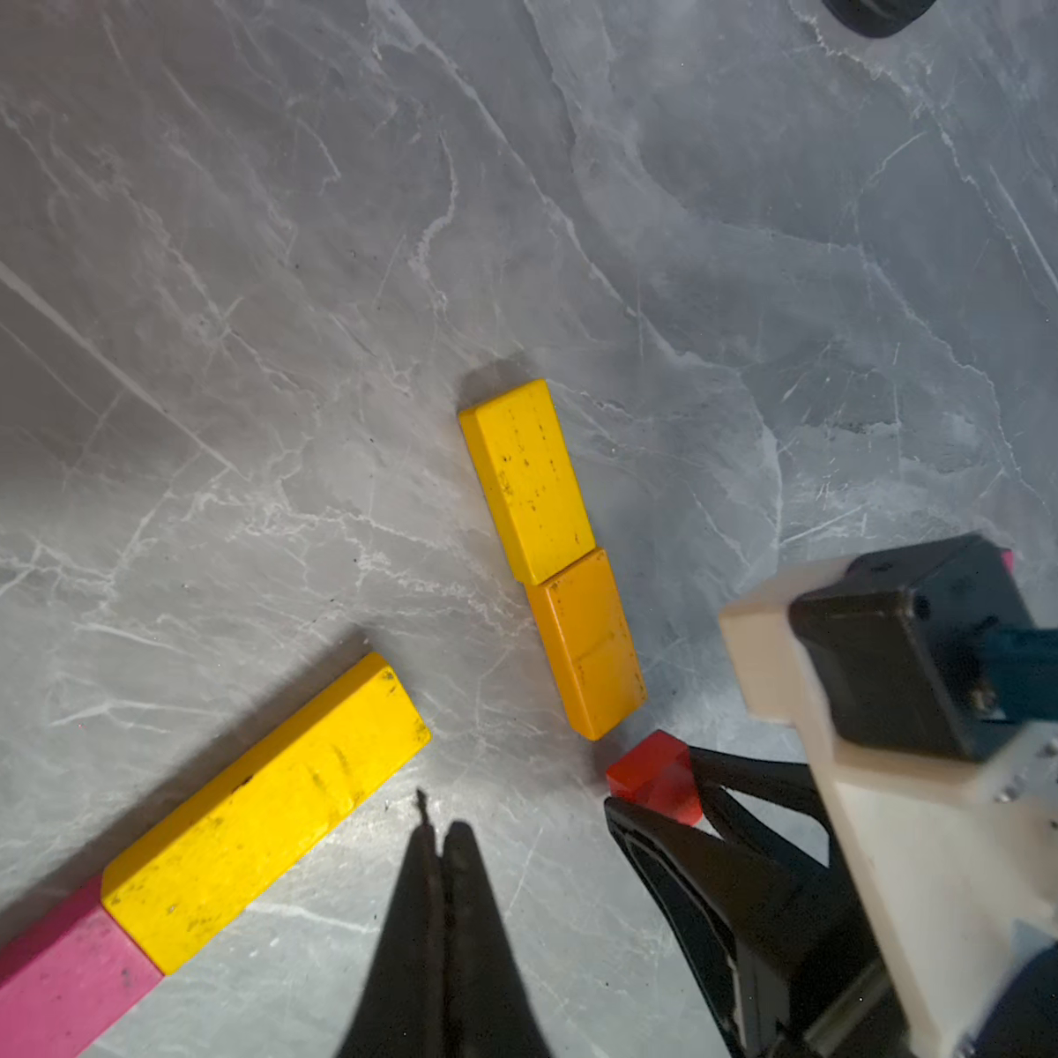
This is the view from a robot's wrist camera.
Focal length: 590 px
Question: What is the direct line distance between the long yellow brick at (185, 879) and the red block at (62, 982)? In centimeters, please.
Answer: 3.4

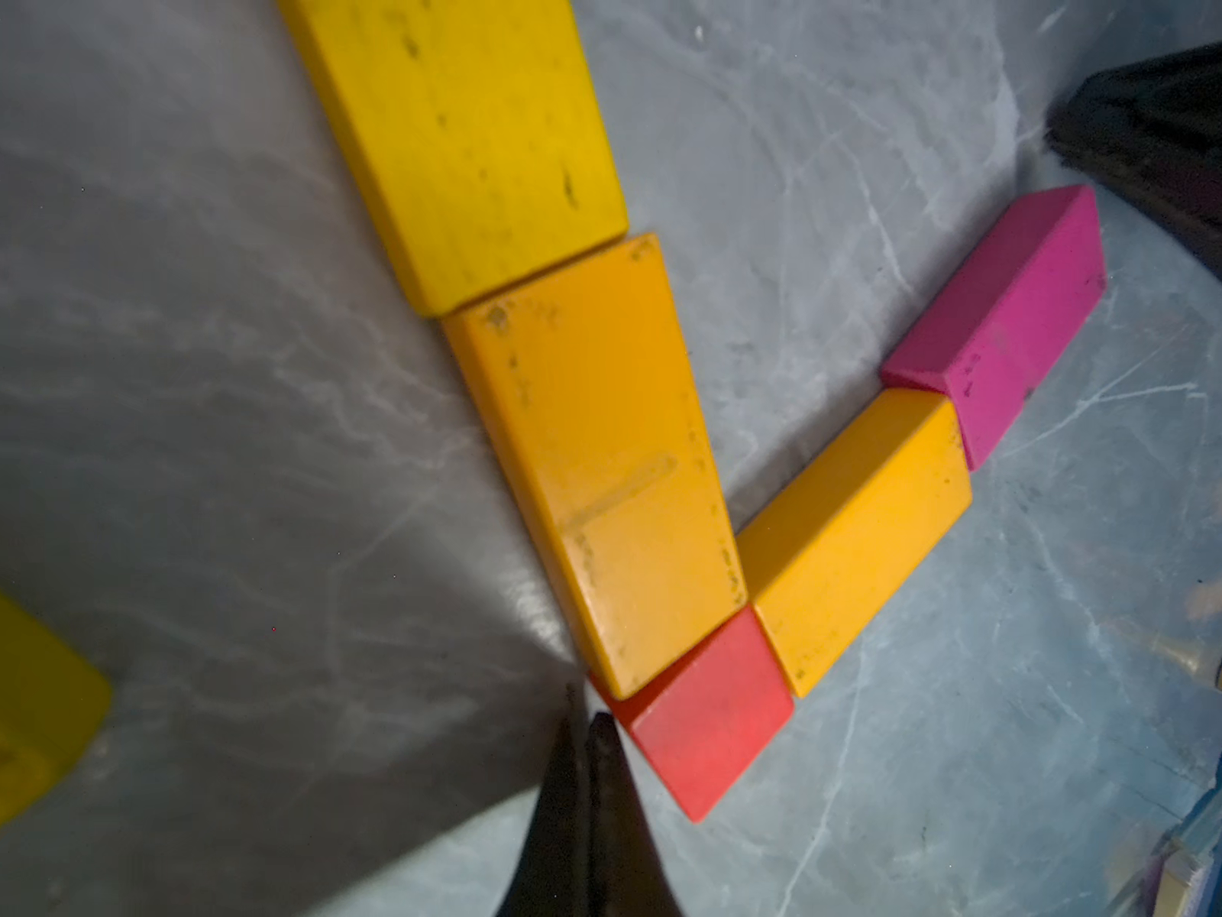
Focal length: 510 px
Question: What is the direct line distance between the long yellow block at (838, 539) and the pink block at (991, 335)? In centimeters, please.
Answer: 5.7

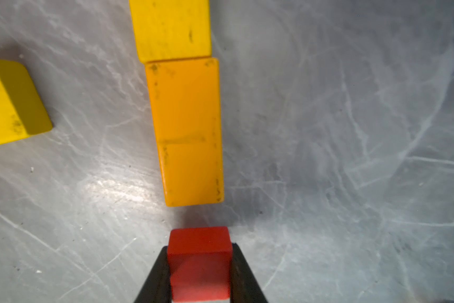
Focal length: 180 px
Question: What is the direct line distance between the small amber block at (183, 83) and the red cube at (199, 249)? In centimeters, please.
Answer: 7.0

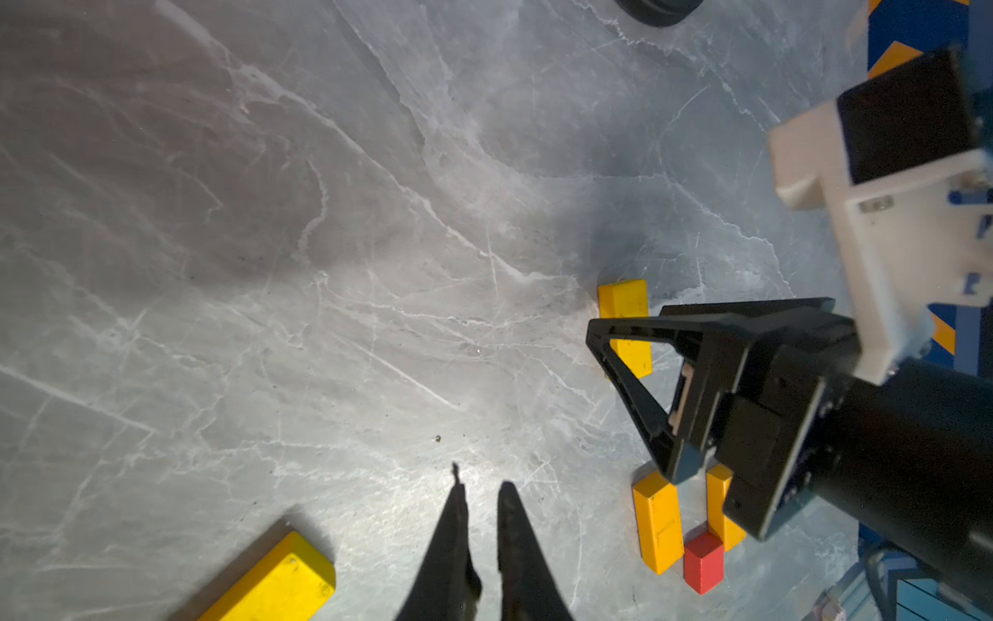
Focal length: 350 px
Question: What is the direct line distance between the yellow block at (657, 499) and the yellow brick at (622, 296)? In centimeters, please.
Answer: 14.0

